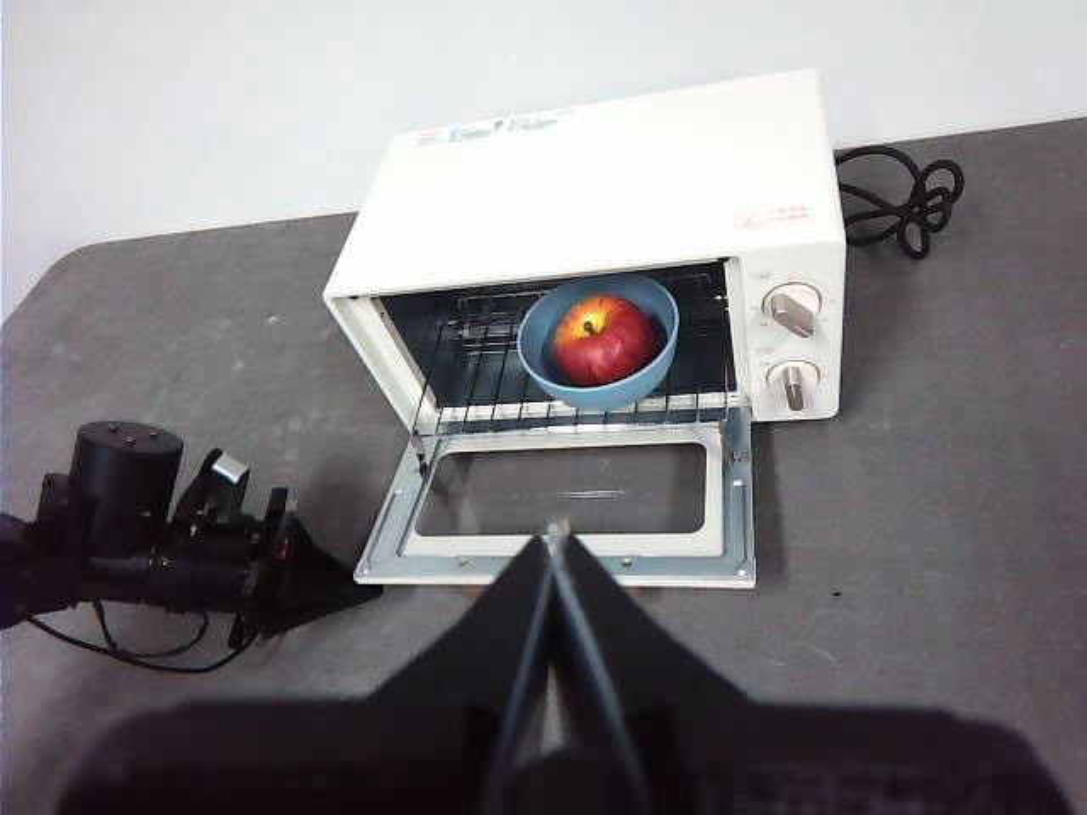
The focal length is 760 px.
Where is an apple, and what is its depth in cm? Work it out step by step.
Location: (605, 338)
Edges: (557, 361), (647, 316)
Apparent size = sqrt((647 - 557)^2 + (361 - 316)^2) = 101 px
Actual size: about 7.1 cm
Depth = focal length * actual size / apparent size = 760 * 7.1 / 101 = 53.4 cm
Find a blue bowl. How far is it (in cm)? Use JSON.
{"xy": [639, 289], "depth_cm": 54.7}
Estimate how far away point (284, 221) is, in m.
1.013
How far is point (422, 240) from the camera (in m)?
0.557
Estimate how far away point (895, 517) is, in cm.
56.1
